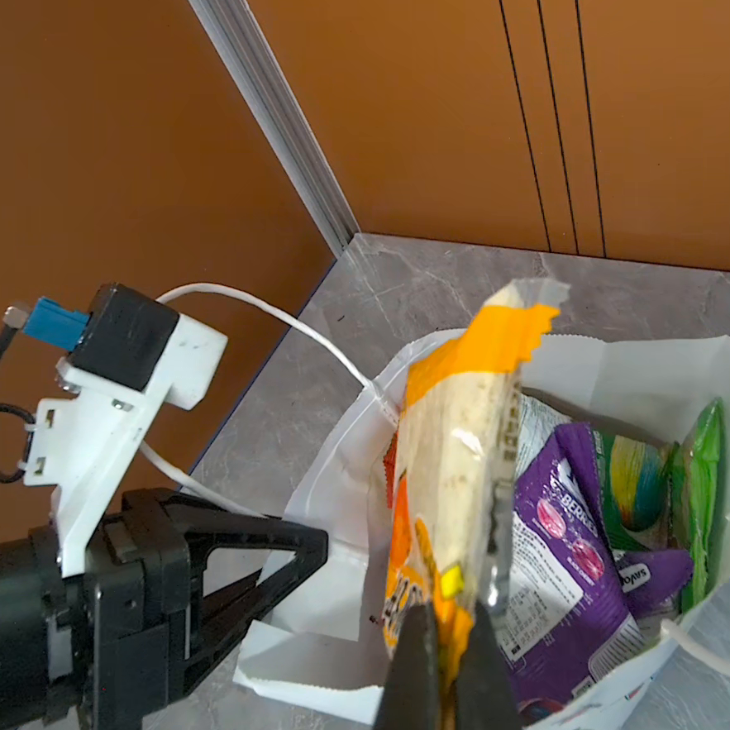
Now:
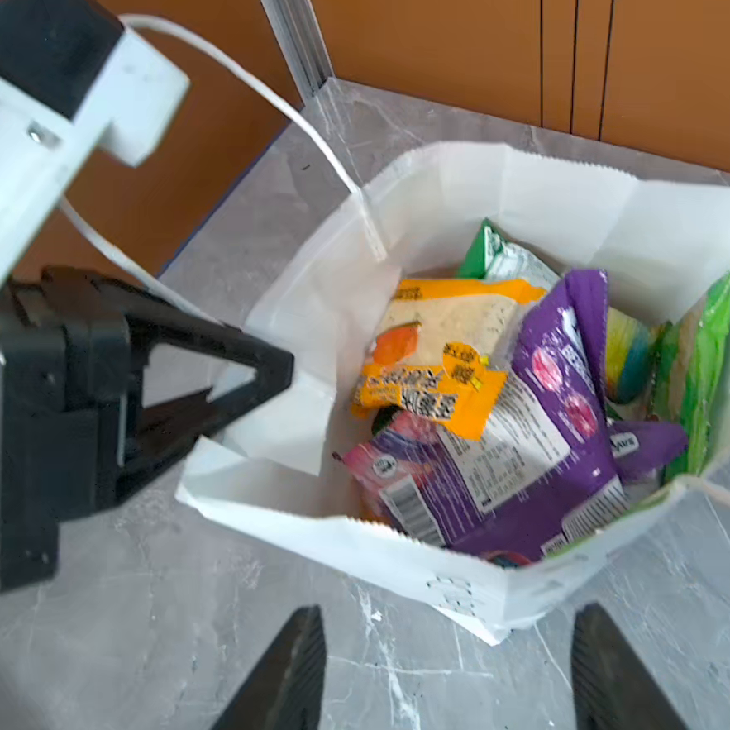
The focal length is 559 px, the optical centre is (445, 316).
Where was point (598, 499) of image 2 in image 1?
[616, 638]
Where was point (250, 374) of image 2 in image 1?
[291, 556]
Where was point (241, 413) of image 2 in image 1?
[286, 593]
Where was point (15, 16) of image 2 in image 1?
[104, 330]
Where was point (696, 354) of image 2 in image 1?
[692, 481]
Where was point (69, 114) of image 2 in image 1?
[140, 388]
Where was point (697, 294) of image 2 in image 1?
[691, 421]
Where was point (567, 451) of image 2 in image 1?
[581, 594]
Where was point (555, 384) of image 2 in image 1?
[560, 531]
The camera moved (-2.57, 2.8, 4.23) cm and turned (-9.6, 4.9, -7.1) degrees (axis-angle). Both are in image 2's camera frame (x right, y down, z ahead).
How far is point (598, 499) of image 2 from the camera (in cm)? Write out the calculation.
Same point in image 1: (616, 638)
Lens distortion: small, but non-square pixels can throw off triangulation
Depth by eye ~ 24.1 cm
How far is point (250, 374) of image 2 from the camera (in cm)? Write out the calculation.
Same point in image 1: (291, 556)
Lens distortion: small, but non-square pixels can throw off triangulation
Depth by eye ~ 22.3 cm
